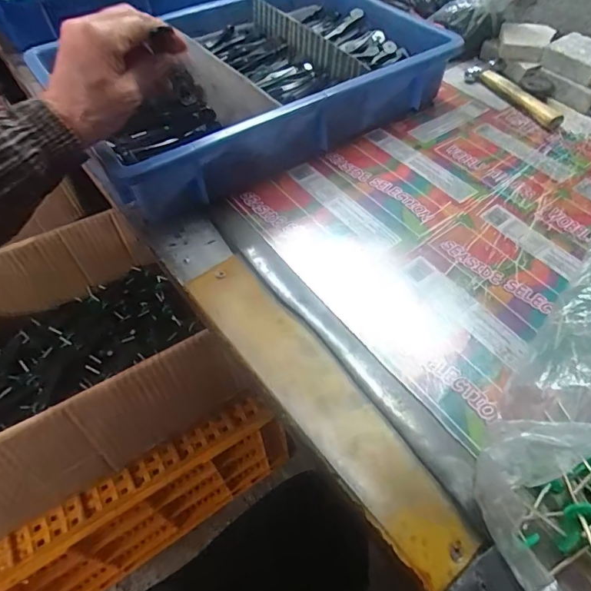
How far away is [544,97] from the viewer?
1.803ft

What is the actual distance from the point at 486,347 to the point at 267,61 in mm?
448

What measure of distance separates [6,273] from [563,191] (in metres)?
0.753

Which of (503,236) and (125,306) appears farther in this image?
(125,306)

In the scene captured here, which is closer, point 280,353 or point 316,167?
point 280,353

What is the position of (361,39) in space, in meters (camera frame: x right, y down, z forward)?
(0.092, -0.354, 0.579)

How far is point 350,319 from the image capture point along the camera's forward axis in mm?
362

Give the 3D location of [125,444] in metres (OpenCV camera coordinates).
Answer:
(-0.197, 0.174, 0.553)

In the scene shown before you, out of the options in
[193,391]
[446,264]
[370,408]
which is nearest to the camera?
[370,408]

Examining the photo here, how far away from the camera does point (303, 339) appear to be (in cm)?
35.6

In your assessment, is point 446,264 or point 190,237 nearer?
point 446,264

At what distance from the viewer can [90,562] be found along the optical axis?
2.535ft

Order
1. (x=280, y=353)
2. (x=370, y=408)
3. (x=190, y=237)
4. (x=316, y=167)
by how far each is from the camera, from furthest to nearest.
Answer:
1. (x=316, y=167)
2. (x=190, y=237)
3. (x=280, y=353)
4. (x=370, y=408)

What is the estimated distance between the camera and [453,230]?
1.366ft

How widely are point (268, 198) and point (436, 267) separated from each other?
186 millimetres

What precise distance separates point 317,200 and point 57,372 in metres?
0.434

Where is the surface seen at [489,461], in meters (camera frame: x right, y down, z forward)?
(0.120, 0.101, 0.267)

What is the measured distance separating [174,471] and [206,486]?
0.491 ft

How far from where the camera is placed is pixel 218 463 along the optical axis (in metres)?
0.766

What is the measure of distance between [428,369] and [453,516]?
3.88 inches

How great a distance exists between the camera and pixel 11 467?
1.651 ft

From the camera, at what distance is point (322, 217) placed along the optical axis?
0.438 meters

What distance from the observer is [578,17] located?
0.554 meters
